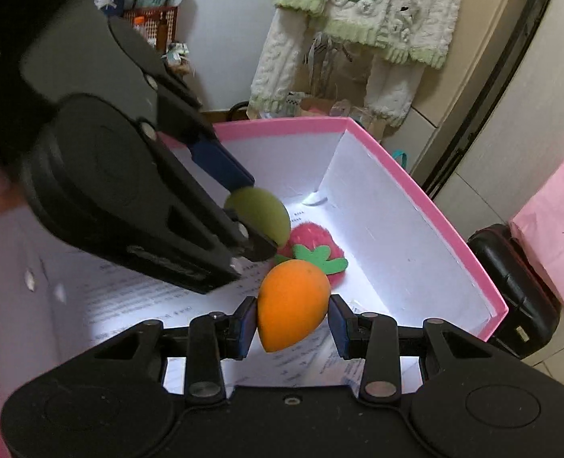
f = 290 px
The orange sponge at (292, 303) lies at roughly 14cm from the camera.
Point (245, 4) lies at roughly 104cm from the camera.
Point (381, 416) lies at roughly 5cm from the camera.
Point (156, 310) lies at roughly 21cm from the camera.
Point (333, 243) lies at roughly 24cm from the camera.
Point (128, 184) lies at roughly 7cm from the camera.
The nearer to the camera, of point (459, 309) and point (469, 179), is point (459, 309).
